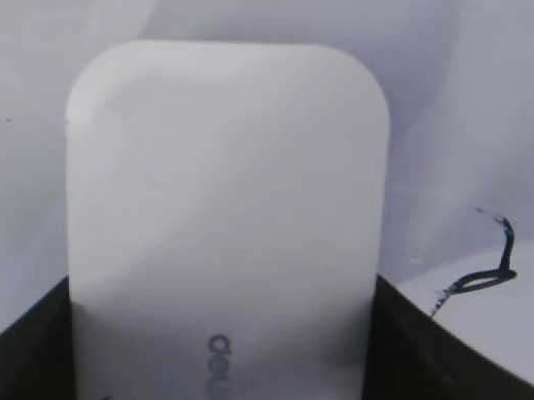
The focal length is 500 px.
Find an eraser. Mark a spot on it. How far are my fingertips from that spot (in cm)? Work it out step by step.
Where the fingertips would meet: at (217, 301), depth ≈ 12.1 cm
Eraser: at (226, 235), depth ≈ 9.7 cm
Ahead = object depth - fingertip depth = 9.7 - 12.1 = -2.4 cm
Right of the fingertips ≈ 0.2 cm
Down from the fingertips ≈ -1.8 cm
Total distance = √(ahead² + right² + down²) = √((-2.4)² + 0.2² + (-1.8)²) = 3.0 cm
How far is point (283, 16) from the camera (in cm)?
12.6
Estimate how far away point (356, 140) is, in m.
0.094
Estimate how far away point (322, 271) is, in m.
0.099
